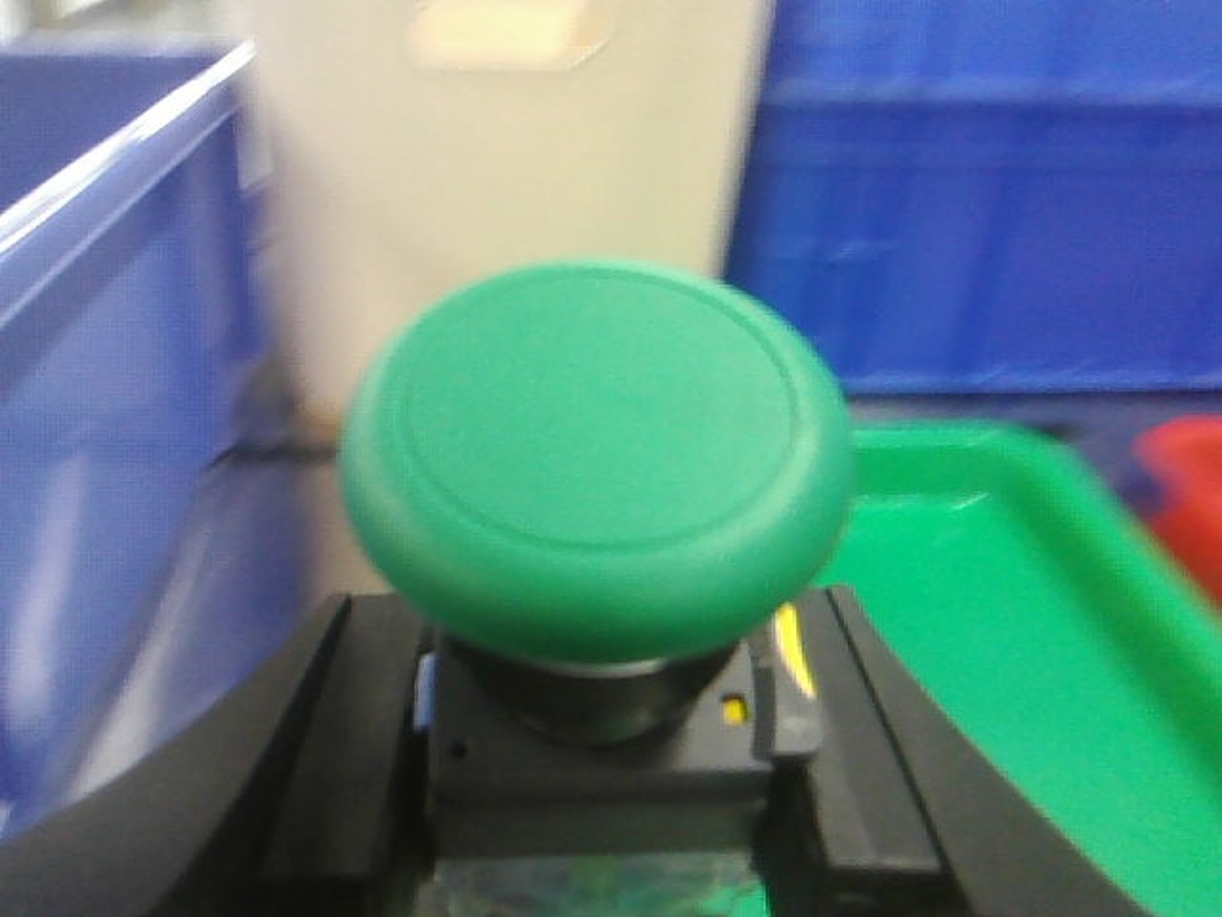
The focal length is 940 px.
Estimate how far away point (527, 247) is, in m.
0.46
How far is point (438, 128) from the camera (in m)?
0.42
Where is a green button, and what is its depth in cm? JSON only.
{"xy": [596, 457], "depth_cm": 7.3}
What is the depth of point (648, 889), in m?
0.10
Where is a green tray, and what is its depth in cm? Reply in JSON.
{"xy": [1020, 593], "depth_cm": 40.2}
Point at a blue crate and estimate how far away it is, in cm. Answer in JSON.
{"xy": [982, 201], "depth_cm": 50.2}
